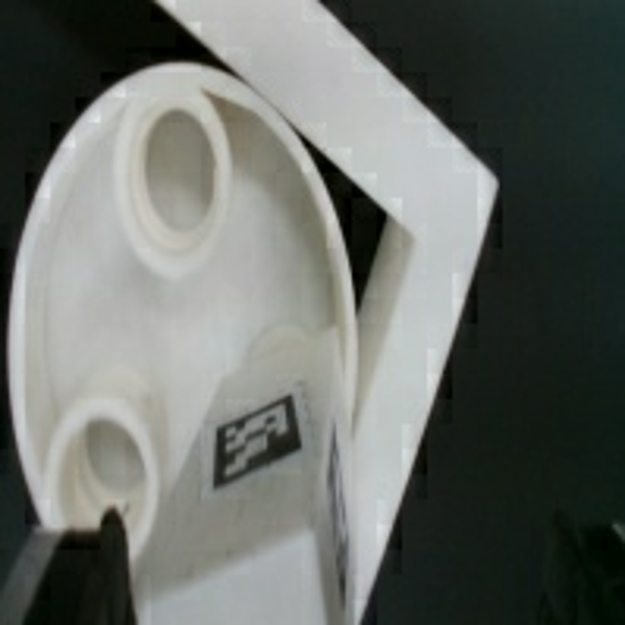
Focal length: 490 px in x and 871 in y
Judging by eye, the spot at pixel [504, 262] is 190 mm from the camera.
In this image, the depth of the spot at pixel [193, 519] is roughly 99 mm.
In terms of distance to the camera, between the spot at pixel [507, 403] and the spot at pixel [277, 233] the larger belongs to the spot at pixel [507, 403].
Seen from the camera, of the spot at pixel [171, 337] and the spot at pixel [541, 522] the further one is the spot at pixel [541, 522].
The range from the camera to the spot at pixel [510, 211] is 187 mm.
